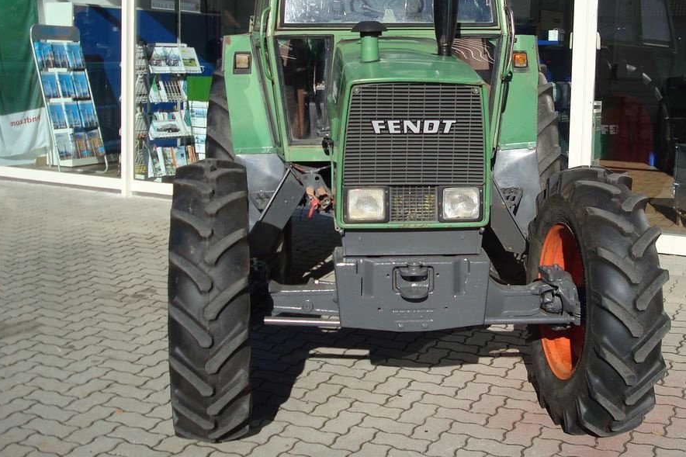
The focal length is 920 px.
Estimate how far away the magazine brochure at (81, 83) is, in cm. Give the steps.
Edge pixels: (79, 71), (83, 99)
True size ≈ 30.7 cm
Apparent size = √((83 − 79)² + (99 − 71)²) = 28 px
Distance = focal length × true size / apparent size = 920 × 30.7 / 28 = 1008.7 cm
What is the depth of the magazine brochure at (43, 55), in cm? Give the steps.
Edge pixels: (40, 41), (45, 69)
True size ≈ 31.9 cm
Apparent size = √((45 − 40)² + (69 − 41)²) = 28 px
Distance = focal length × true size / apparent size = 920 × 31.9 / 28 = 1048.1 cm
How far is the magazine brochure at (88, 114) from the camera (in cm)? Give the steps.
Edge pixels: (84, 100), (91, 128)
True size ≈ 31.4 cm
Apparent size = √((91 − 84)² + (128 − 100)²) = 29 px
Distance = focal length × true size / apparent size = 920 × 31.4 / 29 = 996.1 cm
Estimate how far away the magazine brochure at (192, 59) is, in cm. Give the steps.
Edge pixels: (184, 45), (196, 74)
True size ≈ 32.3 cm
Apparent size = √((196 − 184)² + (74 − 45)²) = 31 px
Distance = focal length × true size / apparent size = 920 × 32.3 / 31 = 958.6 cm
